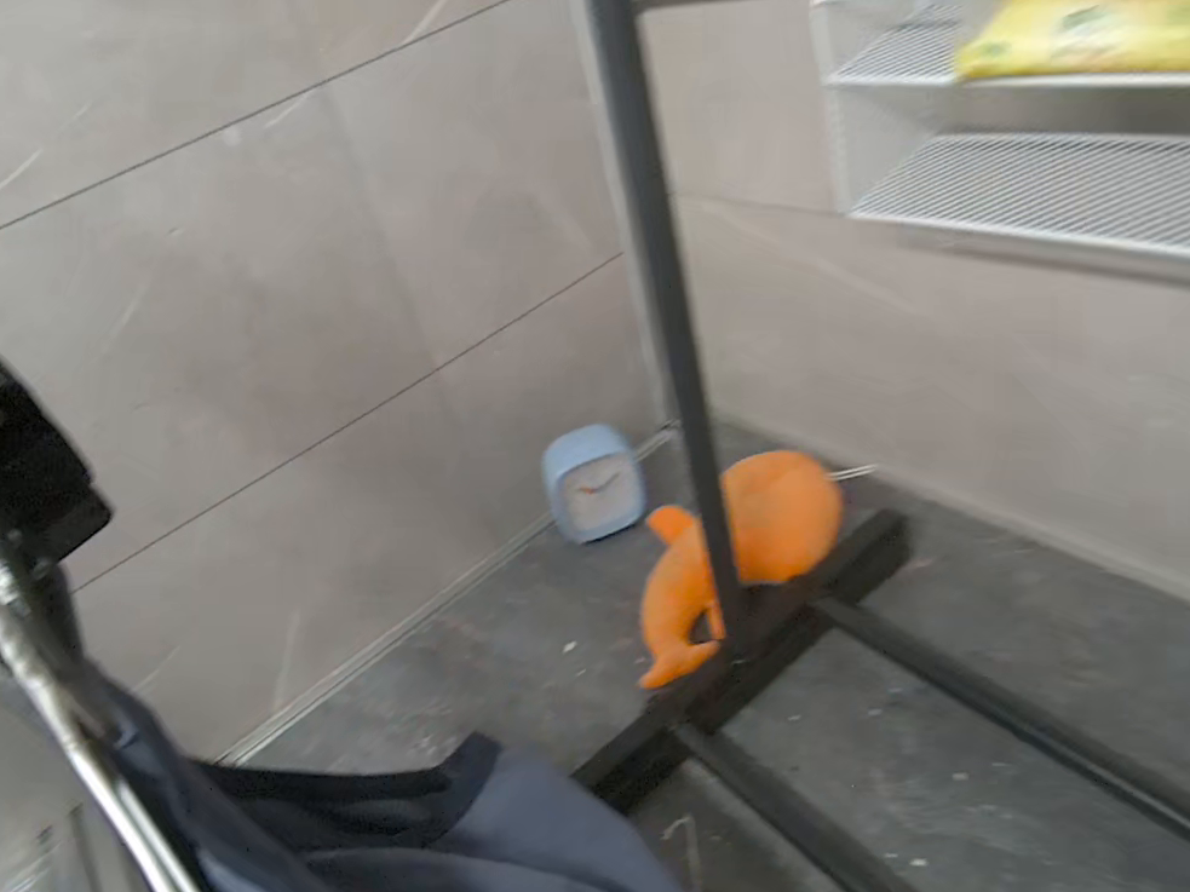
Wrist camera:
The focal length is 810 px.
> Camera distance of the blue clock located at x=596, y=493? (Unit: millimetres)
804 mm
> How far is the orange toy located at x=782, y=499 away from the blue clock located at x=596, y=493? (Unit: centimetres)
20.0 cm
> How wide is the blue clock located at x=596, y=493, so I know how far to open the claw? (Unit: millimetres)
93 mm
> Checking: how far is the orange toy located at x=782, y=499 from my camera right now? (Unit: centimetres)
67.7 cm
